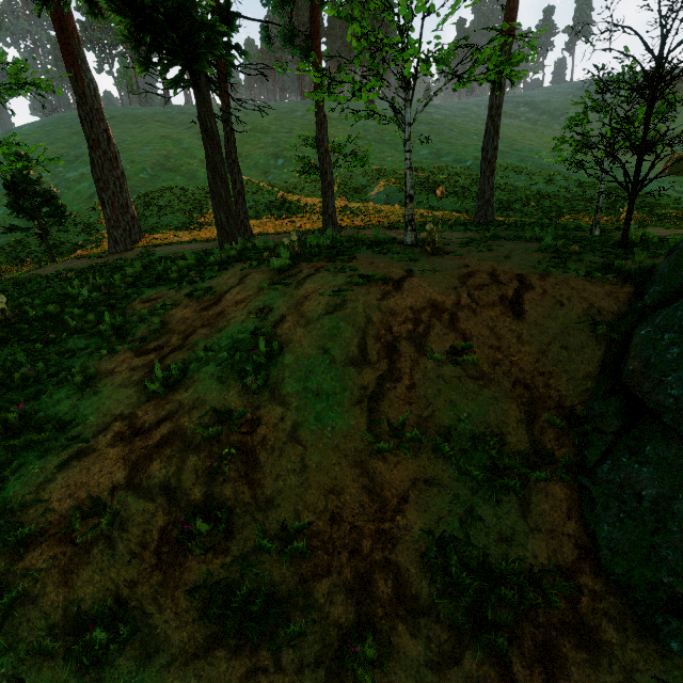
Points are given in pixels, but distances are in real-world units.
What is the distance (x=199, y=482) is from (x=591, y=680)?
502cm

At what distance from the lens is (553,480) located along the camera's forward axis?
15.6ft

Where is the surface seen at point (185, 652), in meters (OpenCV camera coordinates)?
(-1.83, 3.65, 4.00)

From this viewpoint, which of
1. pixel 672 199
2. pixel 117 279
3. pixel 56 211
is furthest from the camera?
pixel 672 199

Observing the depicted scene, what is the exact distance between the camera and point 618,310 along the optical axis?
5820 mm

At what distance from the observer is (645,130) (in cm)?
793

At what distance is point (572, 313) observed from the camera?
5.90 meters

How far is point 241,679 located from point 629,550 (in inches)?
190

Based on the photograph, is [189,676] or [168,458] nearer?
[189,676]

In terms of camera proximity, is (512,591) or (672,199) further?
(672,199)

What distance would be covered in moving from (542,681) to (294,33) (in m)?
22.3

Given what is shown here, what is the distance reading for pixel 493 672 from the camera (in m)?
3.79

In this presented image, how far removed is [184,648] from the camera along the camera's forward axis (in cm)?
402

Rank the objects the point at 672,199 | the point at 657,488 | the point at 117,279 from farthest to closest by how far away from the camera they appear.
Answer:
the point at 672,199
the point at 117,279
the point at 657,488

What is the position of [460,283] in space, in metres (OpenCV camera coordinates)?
(2.31, -1.13, 6.62)

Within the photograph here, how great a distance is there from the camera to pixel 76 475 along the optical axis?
487cm

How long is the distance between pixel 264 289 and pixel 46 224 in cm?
3178

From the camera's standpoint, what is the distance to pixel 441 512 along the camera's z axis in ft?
15.8

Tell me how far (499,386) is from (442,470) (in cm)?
160

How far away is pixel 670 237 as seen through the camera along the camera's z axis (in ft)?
33.9

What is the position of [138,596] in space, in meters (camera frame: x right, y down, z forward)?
(-2.48, 3.10, 4.16)

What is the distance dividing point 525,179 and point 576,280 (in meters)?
29.0
